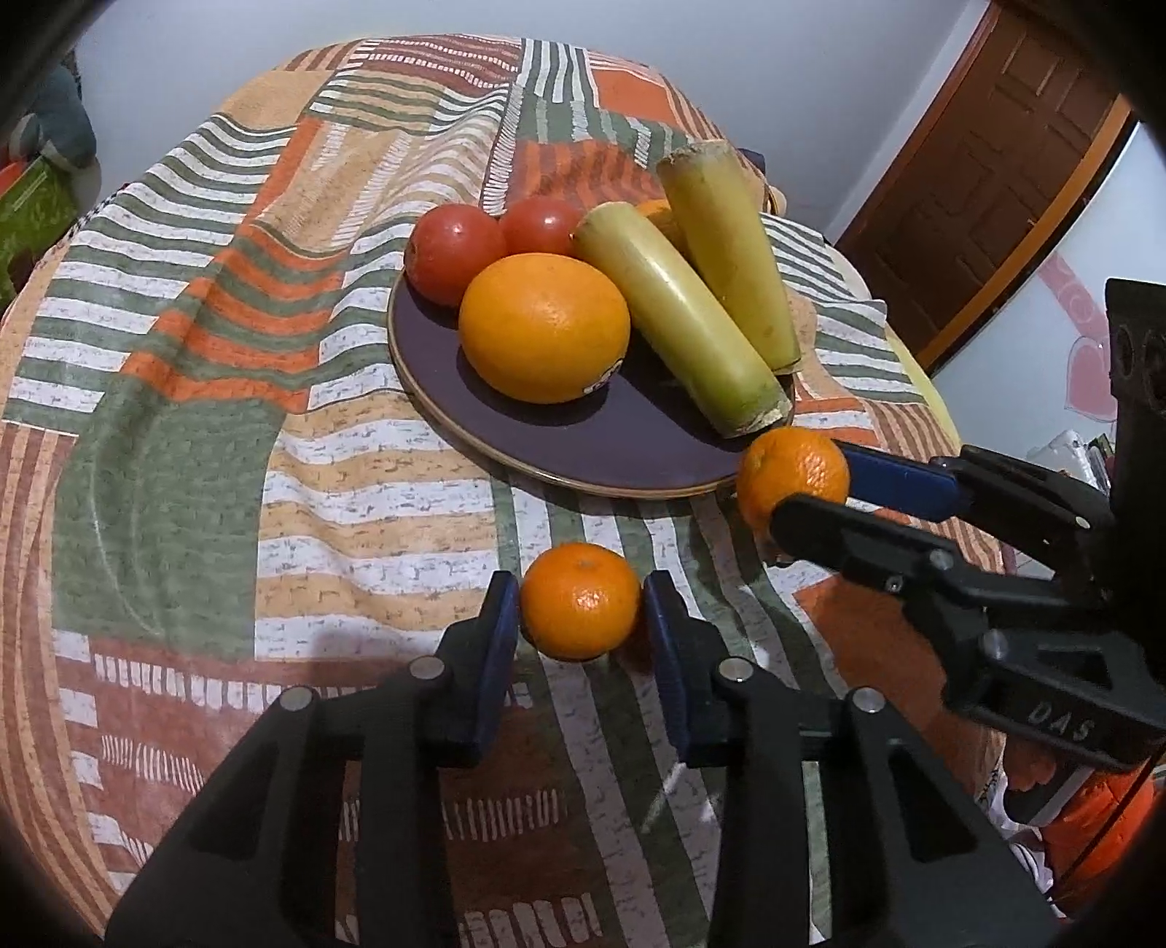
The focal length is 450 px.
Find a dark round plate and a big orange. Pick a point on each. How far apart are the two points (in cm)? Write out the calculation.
Dark round plate: at (633, 439), depth ≈ 17.3 cm
Big orange: at (544, 327), depth ≈ 13.8 cm
Difference in the image plane ≈ 4.6 cm
Depth difference = 17.3 - 13.8 = 3.5 cm
Total distance = √(difference in the image plane² + depth difference²) = √(4.6² + 3.5²) = 5.8 cm
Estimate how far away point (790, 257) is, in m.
0.320
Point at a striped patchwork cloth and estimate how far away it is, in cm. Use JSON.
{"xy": [232, 511], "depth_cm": 11.1}
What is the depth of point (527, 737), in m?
0.105
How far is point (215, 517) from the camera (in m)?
0.108
